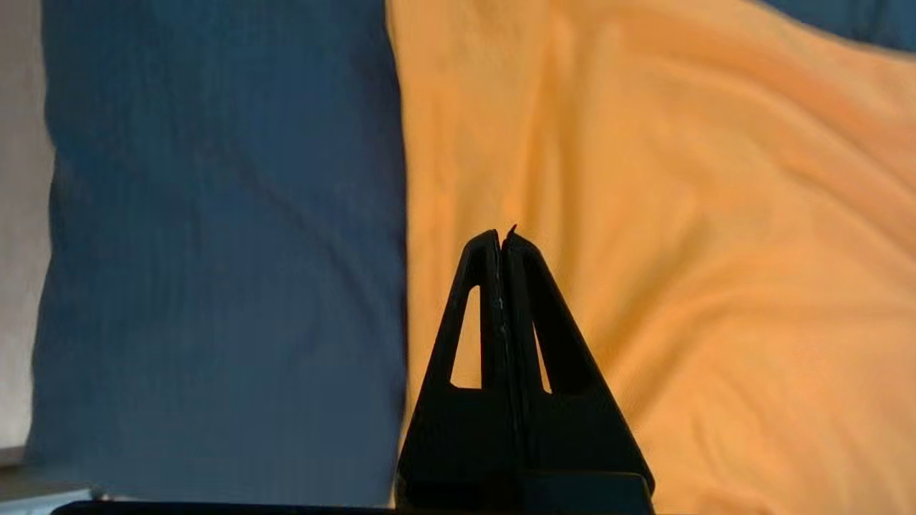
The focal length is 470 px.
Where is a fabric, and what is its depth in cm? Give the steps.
Position in the image: (220, 340)
Endpoints: (52, 245), (403, 253)
Apparent size = √((403 − 52)² + (253 − 245)²) = 351 px
Physical size ≈ 14.3 cm
Depth = focal length × physical size / apparent size = 470 × 14.3 / 351 = 19.1 cm
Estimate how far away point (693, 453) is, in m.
0.261
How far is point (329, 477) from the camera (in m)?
0.225
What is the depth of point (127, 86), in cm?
17.8
